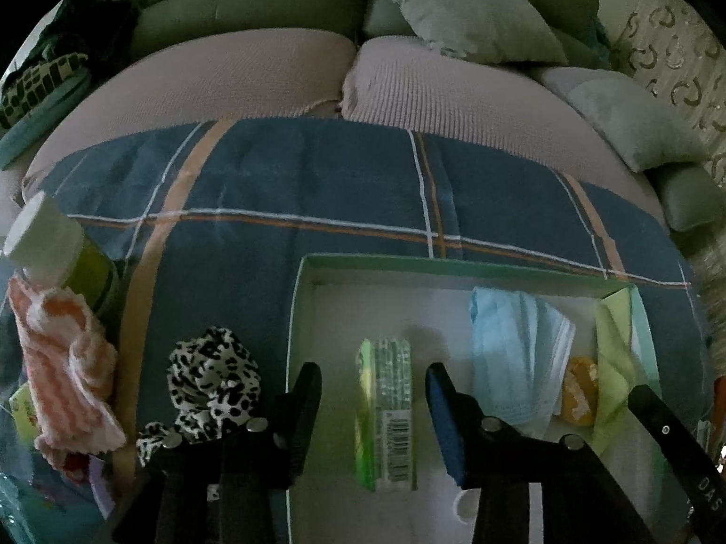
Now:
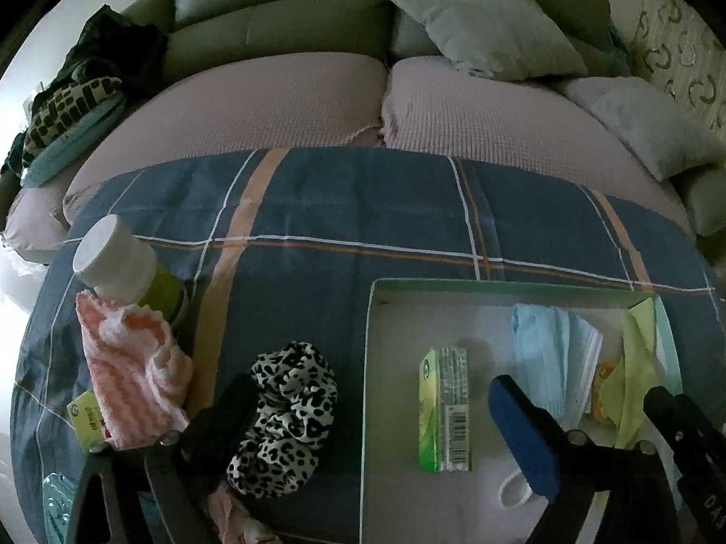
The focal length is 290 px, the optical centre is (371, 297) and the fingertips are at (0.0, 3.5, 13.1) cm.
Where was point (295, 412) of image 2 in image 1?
[210, 411]
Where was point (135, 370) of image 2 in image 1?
[65, 360]
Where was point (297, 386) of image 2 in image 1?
[215, 379]
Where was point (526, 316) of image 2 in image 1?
[486, 302]
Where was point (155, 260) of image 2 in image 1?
[82, 239]
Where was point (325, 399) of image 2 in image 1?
[243, 396]
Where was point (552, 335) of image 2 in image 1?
[517, 325]
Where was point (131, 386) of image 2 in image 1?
[62, 377]
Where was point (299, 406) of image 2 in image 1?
[215, 404]
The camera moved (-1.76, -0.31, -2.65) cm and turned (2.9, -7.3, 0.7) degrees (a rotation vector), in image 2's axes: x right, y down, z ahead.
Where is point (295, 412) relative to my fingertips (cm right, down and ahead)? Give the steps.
Same point in image 1: (210, 411)
Lens distortion: too large to triangulate
Depth ≈ 14.6 cm
Right of the camera ≈ -4.2 cm
Down from the camera ≈ 6.3 cm
From the fingertips = (right, down, depth) − fingertips = (-4.2, 6.3, 14.6) − (0.0, 3.5, 13.1) = (-4.2, 2.8, 1.5) cm
Between the fingers? no
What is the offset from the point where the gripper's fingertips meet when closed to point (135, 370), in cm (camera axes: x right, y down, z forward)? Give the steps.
Same point in image 1: (65, 360)
Lens distortion: too large to triangulate
Depth ≈ 15.4 cm
Right of the camera ≈ -17.2 cm
Down from the camera ≈ 5.3 cm
From the fingertips = (right, down, depth) − fingertips = (-17.2, 5.3, 15.4) − (0.0, 3.5, 13.1) = (-17.2, 1.8, 2.3) cm
Between the fingers? no
